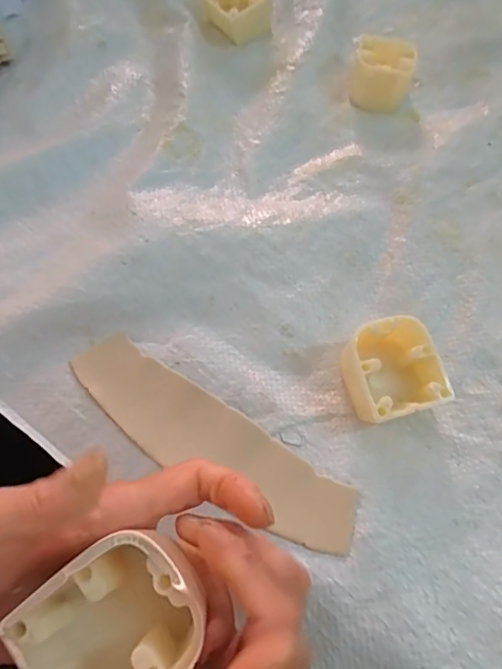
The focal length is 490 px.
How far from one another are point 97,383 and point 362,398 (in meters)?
0.155

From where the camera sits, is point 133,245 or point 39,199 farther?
point 39,199

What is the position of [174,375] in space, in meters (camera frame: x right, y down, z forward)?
(-0.046, 0.025, 0.300)

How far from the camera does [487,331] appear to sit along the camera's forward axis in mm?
325

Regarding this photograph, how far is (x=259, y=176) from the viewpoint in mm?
379

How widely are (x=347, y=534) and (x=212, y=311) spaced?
0.155 meters

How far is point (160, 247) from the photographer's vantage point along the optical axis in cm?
32.4

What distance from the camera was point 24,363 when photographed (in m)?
0.299

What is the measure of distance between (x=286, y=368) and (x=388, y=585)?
0.430 ft

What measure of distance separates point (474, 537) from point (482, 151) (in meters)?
0.296

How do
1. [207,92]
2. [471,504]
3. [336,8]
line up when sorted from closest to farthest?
1. [471,504]
2. [207,92]
3. [336,8]

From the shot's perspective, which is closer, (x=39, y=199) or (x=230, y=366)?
(x=230, y=366)

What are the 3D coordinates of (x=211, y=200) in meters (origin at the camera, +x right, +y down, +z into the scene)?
(-0.028, -0.096, 0.356)

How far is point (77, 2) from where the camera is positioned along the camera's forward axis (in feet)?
1.442

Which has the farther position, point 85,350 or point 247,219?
point 247,219

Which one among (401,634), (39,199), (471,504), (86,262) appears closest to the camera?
(401,634)

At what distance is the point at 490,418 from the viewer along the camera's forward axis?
0.299 metres

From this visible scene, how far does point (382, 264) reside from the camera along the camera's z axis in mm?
347

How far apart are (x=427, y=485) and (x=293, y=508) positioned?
7.8cm

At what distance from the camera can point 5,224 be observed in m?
0.346

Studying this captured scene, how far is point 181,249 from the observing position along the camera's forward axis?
325 mm

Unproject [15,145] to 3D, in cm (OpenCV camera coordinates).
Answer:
(-17.8, -14.3, 37.2)

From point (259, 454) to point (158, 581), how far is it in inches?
4.88
